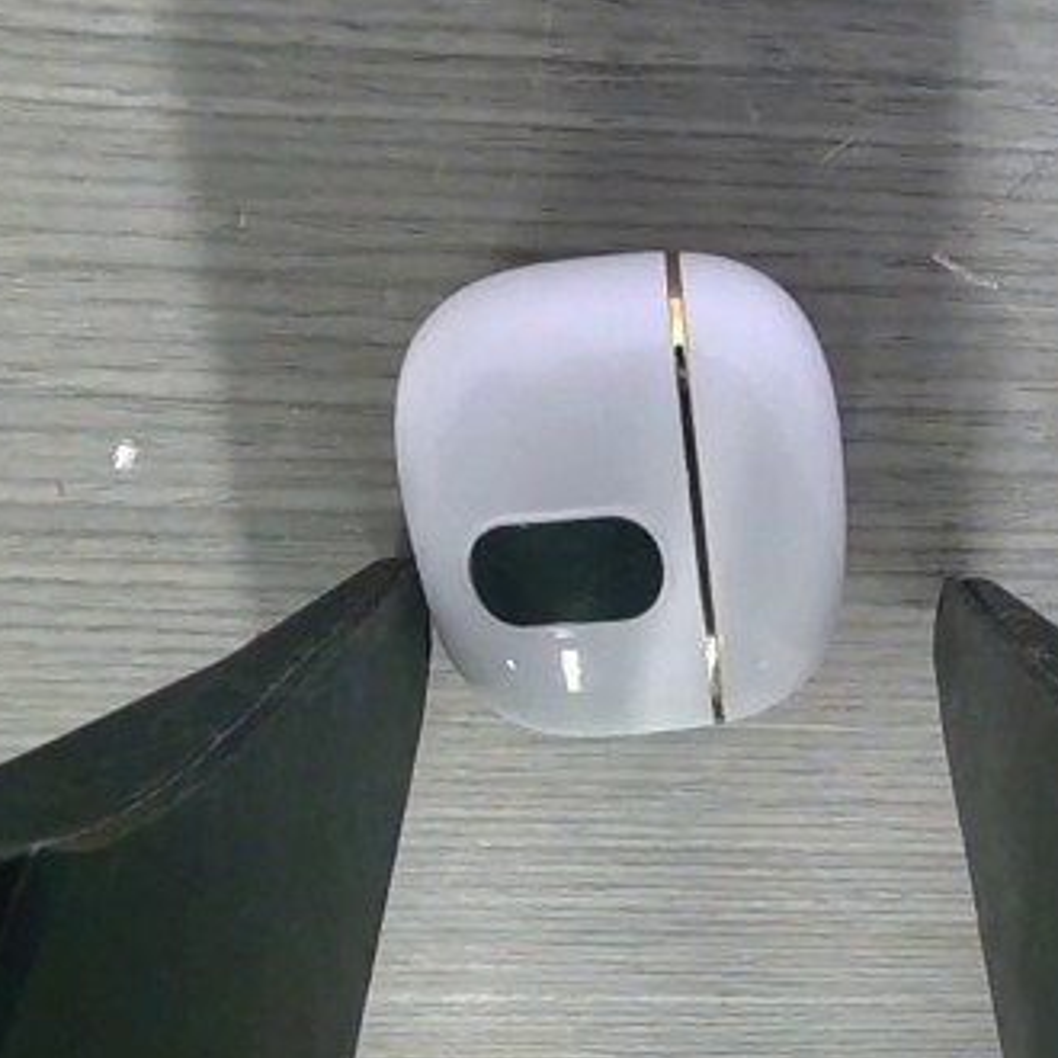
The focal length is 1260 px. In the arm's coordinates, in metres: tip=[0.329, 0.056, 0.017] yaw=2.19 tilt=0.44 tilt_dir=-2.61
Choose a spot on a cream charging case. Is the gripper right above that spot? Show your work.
Cream charging case: pixel (620, 463)
Where the gripper would land: (677, 605)
Error right in the picture ≈ -0.006 m
Error up in the picture ≈ 0.028 m
Picture right, in the arm's axes = (cos(yaw), sin(yaw)) = (cos(2.19), sin(2.19)) = (-0.580, 0.814)
Picture up, in the arm's axes = (-sin(yaw), cos(yaw)) = (-0.814, -0.580)
Move = error right × picture right + error up × picture up = -0.006 × (-0.580, 0.814) + 0.028 × (-0.814, -0.580) = (-0.019, -0.021) m
Goal = tip + move = (0.329, 0.056) + (-0.019, -0.021) = (0.310, 0.035) m
Length of the move = √((-0.019)² + (-0.021)²) = 0.028 m
Lined up (within 0.02 m)? 0.028 ≥ 0.02, so no
